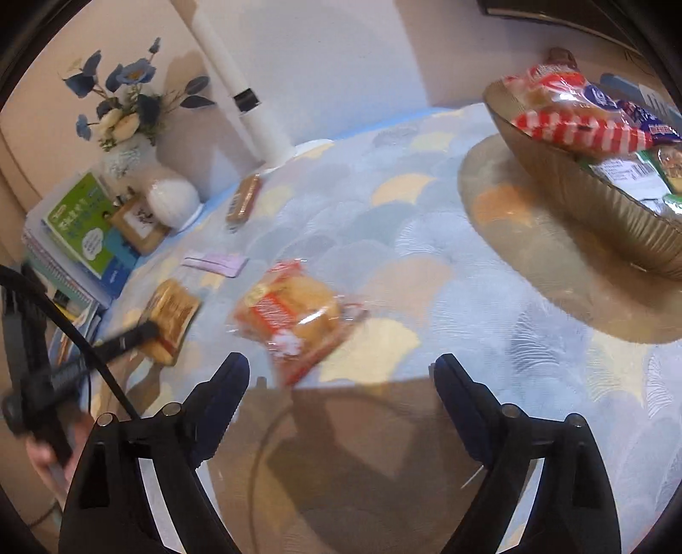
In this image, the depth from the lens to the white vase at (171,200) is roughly 37.5 cm.
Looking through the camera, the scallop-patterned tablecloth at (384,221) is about 19.7 cm away.
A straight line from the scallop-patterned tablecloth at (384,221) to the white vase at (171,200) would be 38.7 cm long.
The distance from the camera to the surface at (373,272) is 17.0 cm.
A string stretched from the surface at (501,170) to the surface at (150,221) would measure 59.3 cm.
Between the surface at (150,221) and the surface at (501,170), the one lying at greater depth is the surface at (150,221).
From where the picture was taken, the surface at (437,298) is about 14.0 cm away.
